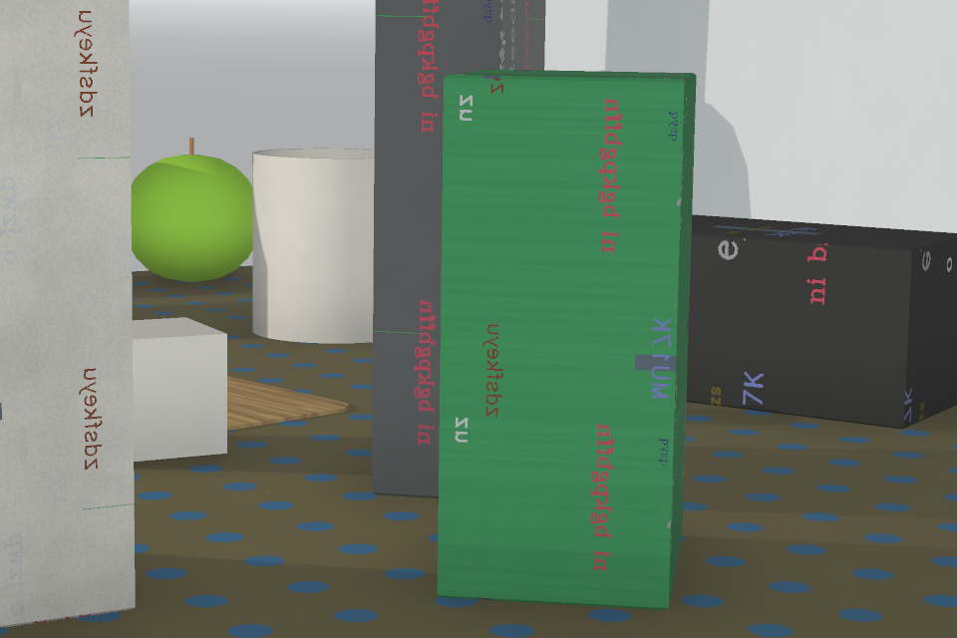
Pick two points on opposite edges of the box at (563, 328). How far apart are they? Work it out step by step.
Actual size ~ 14.2 cm
Edges: (557, 603), (570, 71)
Size in pixels = sqrt((570 - 557)**2 + (603 - 71)**2) = 532 px
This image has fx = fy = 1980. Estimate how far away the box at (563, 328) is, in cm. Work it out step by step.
Depth = focal length * actual size / size in pixels = 1980 * 14.2 / 532 = 52.8 cm
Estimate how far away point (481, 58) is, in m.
0.628
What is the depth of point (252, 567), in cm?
56.6
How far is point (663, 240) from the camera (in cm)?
51.5
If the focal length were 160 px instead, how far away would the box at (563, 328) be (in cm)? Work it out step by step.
Depth = focal length * actual size / size in pixels = 160 * 14.2 / 532 = 4.3 cm
